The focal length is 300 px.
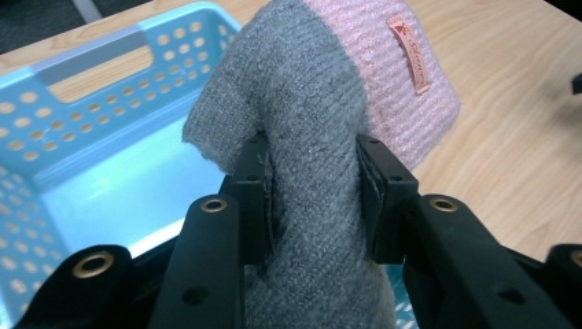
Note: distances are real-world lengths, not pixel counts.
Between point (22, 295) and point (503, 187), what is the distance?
1.248 ft

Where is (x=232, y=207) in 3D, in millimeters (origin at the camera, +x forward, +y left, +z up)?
(73, 14, -10)

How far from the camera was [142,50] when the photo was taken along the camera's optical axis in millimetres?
335

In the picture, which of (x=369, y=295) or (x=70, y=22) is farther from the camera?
(x=70, y=22)

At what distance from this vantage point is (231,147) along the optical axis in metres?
0.108

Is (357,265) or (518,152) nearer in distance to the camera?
(357,265)

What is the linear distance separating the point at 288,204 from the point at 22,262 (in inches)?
7.46

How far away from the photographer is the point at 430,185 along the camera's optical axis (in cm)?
28.5

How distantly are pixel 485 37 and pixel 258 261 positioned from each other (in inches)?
18.63

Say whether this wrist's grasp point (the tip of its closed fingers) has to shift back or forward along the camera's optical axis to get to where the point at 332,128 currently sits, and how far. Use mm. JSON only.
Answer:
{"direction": "back", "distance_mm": 25}

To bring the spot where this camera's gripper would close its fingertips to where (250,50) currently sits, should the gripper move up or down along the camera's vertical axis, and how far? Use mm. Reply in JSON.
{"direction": "up", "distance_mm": 39}

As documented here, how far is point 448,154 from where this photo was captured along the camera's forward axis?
0.305 m

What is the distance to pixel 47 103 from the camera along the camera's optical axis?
0.712ft

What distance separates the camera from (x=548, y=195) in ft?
0.957

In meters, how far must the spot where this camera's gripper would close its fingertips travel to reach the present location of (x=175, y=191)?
0.183

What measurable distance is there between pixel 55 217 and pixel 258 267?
0.235 m

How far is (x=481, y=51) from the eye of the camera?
392 millimetres

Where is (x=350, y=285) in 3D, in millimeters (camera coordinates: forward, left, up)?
(83, -17, -34)

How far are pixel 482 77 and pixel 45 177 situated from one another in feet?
1.559

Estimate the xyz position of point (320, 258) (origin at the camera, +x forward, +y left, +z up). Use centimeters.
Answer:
(8.1, -0.8, -2.6)

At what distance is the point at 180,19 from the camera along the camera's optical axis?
24.1 cm

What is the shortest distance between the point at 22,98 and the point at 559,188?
46.9cm

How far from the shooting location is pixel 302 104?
87 millimetres

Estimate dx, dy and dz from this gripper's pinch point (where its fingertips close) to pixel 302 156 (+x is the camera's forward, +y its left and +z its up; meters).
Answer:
(-0.027, 0.007, 0.004)

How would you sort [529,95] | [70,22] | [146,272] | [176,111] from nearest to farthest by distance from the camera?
[146,272], [176,111], [529,95], [70,22]

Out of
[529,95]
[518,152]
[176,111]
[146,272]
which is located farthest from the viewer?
[529,95]

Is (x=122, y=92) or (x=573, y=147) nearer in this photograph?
(x=122, y=92)
